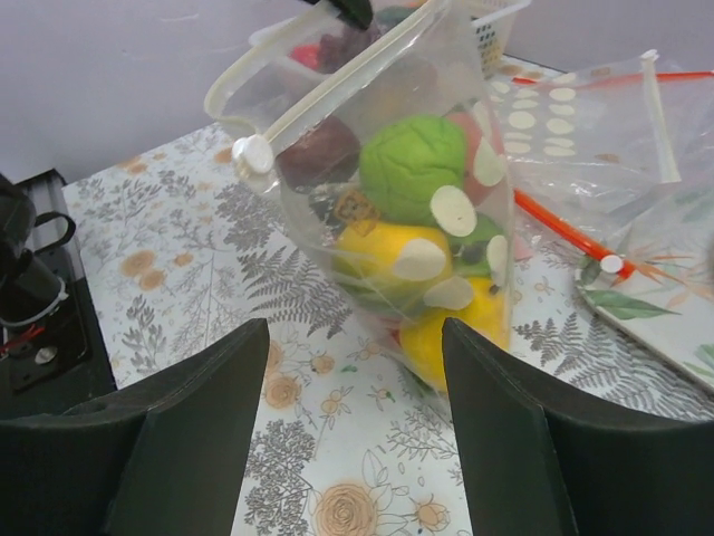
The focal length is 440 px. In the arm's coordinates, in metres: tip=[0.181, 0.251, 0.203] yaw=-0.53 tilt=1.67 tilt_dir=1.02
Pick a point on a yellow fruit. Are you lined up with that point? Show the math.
Yellow fruit: pixel (420, 337)
Spot straight below the gripper: (399, 511)
Error right in the image ~ 0.024 m
Error up in the image ~ 0.073 m
Image right, in the arm's axes = (cos(yaw), sin(yaw)) = (cos(-0.53), sin(-0.53)) = (0.863, -0.506)
Image up, in the arm's axes = (-sin(yaw), cos(yaw)) = (0.506, 0.863)
Move = error right * image right + error up * image up = 0.024 * (0.863, -0.506) + 0.073 * (0.506, 0.863) = (0.058, 0.051) m
Goal = tip + move = (0.181, 0.251) + (0.058, 0.051) = (0.239, 0.302) m
Distance to move = sqrt(0.058**2 + 0.051**2) = 0.077 m
Lined up (within 0.02 m)? 0.077 >= 0.02, so no
